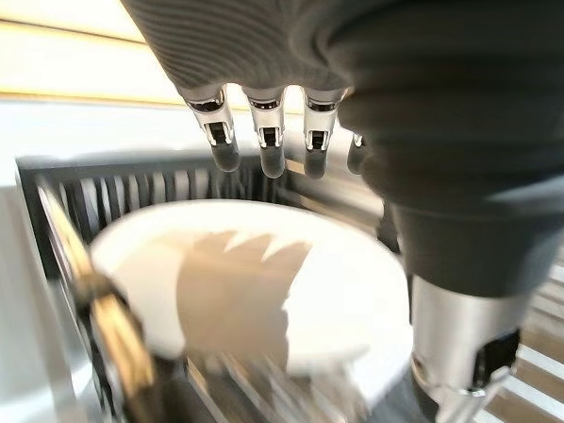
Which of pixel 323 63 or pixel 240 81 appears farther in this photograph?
pixel 240 81

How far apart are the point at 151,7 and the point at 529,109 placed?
0.238 feet

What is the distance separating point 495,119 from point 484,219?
0.054 ft

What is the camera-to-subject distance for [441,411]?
0.073m

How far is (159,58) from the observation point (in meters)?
0.083

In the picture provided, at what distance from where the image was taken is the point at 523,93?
0.139ft

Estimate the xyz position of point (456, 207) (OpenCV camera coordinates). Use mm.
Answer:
(31, -1, 52)

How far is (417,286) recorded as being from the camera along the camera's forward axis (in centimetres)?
6.6

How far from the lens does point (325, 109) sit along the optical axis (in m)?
0.141

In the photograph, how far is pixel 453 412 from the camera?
71mm

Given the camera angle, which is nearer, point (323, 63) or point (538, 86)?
point (538, 86)

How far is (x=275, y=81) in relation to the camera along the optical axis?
84 mm

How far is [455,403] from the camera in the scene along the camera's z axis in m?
0.070

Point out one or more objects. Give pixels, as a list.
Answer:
- plate (264,293)

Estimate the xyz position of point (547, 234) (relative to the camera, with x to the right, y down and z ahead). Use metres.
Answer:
(0.046, 0.004, 0.050)

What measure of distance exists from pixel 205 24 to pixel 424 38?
4.6cm

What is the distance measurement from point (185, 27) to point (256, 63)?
0.058ft

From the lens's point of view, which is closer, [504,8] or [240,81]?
[504,8]
